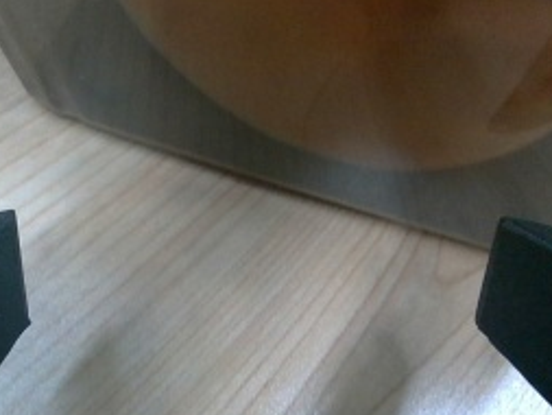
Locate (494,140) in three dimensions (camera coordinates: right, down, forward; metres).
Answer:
(0.043, -0.013, 0.103)

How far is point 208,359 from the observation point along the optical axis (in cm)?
11.2

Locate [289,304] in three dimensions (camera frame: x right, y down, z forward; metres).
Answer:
(0.003, 0.025, 0.122)

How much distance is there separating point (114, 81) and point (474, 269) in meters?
0.108

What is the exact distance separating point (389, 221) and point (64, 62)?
0.323 ft

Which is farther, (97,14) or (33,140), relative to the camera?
(33,140)

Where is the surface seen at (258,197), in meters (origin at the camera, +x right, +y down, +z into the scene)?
(-0.005, -0.003, 0.137)

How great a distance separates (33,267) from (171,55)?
0.064m

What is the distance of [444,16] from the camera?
0.083 meters

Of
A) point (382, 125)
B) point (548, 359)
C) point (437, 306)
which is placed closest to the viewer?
point (548, 359)

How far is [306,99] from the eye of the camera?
0.106 meters

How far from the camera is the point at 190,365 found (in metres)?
0.110

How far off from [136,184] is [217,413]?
65mm

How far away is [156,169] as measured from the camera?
0.445 ft

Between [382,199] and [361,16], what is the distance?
5.5 cm

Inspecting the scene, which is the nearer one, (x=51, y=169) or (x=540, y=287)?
(x=540, y=287)

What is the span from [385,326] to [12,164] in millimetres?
112

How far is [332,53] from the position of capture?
94 millimetres

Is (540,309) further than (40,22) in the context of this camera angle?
No

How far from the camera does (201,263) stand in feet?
0.406

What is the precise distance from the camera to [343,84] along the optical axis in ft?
0.327

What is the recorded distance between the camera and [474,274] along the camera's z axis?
13.6 centimetres

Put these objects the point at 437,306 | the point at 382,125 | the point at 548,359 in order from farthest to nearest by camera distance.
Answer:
1. the point at 437,306
2. the point at 382,125
3. the point at 548,359
